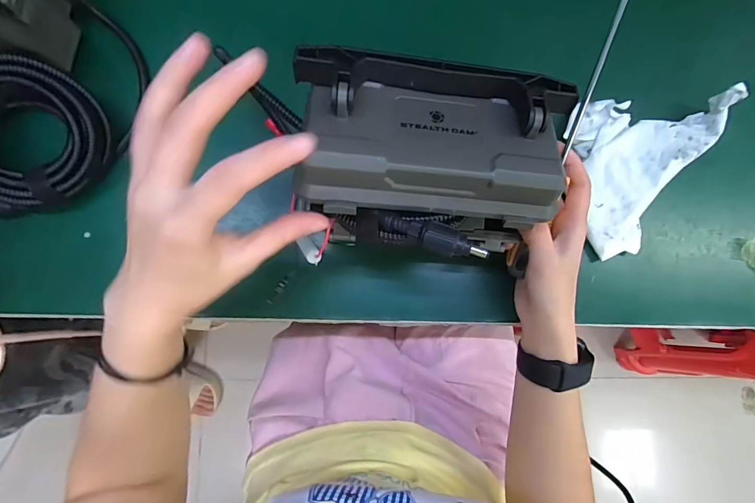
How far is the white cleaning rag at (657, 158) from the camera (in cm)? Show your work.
Opposite edges: (728, 88), (603, 261)
Real size ~ 20.5 cm
Size in pixels = sqrt((728 - 603)**2 + (261 - 88)**2) = 213 px
Focal length ~ 400 px
Depth = focal length * real size / size in pixels = 400 * 20.5 / 213 = 38.5 cm
